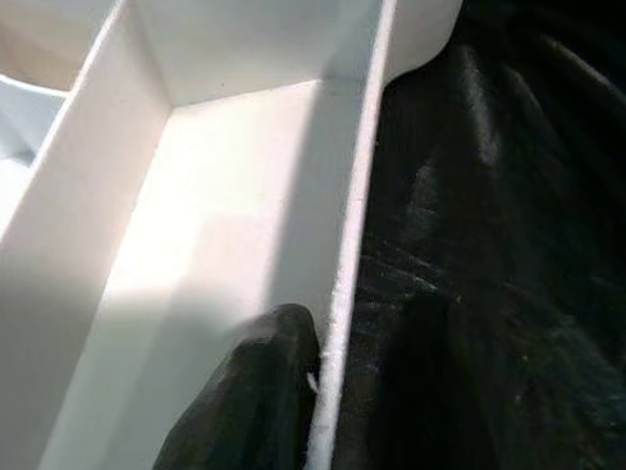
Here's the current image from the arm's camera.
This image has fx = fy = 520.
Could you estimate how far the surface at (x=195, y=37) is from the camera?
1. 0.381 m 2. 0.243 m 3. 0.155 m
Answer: 3.
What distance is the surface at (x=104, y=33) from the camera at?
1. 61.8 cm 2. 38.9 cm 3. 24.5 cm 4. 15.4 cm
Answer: 4.
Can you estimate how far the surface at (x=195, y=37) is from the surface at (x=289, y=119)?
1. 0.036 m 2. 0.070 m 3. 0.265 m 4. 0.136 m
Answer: 1.
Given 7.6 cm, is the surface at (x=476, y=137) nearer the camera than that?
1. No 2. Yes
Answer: 1.
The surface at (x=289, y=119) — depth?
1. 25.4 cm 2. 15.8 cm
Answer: 2.
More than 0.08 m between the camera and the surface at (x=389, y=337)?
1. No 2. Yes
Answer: 2.
